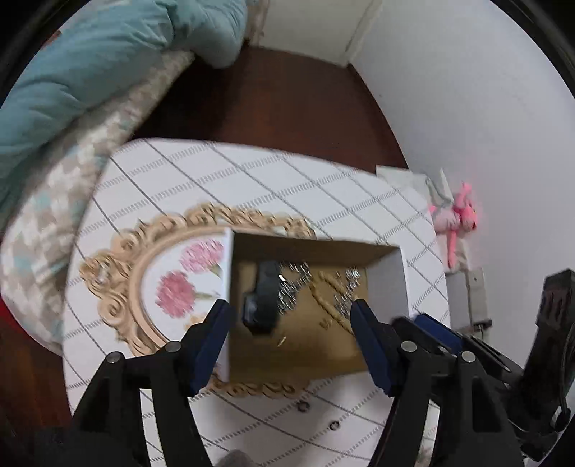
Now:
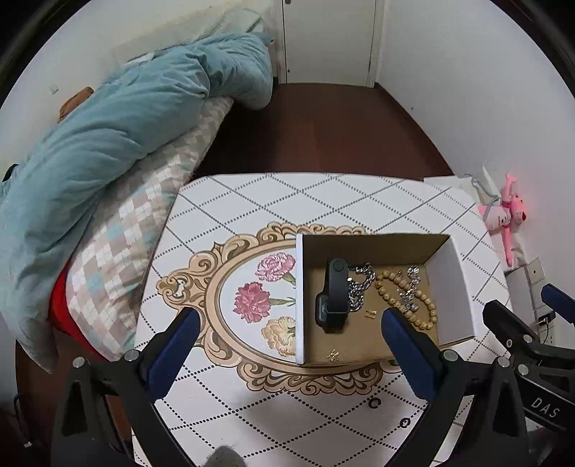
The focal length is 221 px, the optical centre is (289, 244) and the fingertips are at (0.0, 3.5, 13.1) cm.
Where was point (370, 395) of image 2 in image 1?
[299, 399]
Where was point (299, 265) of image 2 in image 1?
[227, 259]
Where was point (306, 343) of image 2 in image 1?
[232, 344]
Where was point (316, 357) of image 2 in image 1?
[242, 359]
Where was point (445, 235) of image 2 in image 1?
[394, 246]
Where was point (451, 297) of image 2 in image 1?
[391, 306]
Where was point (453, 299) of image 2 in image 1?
[392, 308]
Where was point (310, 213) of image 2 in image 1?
[247, 195]
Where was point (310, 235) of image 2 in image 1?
[242, 231]
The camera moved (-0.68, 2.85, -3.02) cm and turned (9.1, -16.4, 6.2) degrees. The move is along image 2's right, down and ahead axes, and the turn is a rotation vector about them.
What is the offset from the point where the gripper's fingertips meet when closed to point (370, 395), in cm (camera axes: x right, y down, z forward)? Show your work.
Same point in image 1: (299, 399)
Lens distortion: significant, but it mostly cancels in the depth
With the camera's turn undone = (299, 399) rotated by (-9.1, 16.4, -6.2) degrees = (395, 467)
Disparity in y = 467 - 395 = 72 px
Pixels from centre = 467 - 244 = 223 px
Depth = (focal length * move down - pixels from centre * move ahead) / disparity = (221 * 2.85 - 223 * (-3.02)) / 72 = (629.85 - (-673.46)) / 72 = 1303.31 / 72 = 18.1 cm
Right of the camera ~ 8.6 cm
Down from the camera ~ 16.0 cm
From the fingertips = (right, down, depth) - fingertips = (8.6, 16.0, 18.1) - (0.0, 3.5, 13.1) = (8.6, 12.5, 5.0) cm
If I closed now, would that point be between the fingertips? no
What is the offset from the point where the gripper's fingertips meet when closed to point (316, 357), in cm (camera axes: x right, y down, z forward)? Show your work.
Same point in image 1: (242, 359)
Lens distortion: significant, but it mostly cancels in the depth
With the camera's turn undone = (242, 359) rotated by (-9.1, 16.4, -6.2) degrees = (320, 408)
Disparity in y = 408 - 357 = 51 px
Pixels from centre = 408 - 244 = 164 px
Depth = (focal length * move down - pixels from centre * move ahead) / disparity = (221 * 2.85 - 164 * (-3.02)) / 51 = (629.85 - (-495.28)) / 51 = 1125.13 / 51 = 22.1 cm
Right of the camera ~ 2.9 cm
Down from the camera ~ 12.6 cm
From the fingertips = (right, down, depth) - fingertips = (2.9, 12.6, 22.1) - (0.0, 3.5, 13.1) = (2.9, 9.1, 9.0) cm
If I closed now, would that point be between the fingertips? no
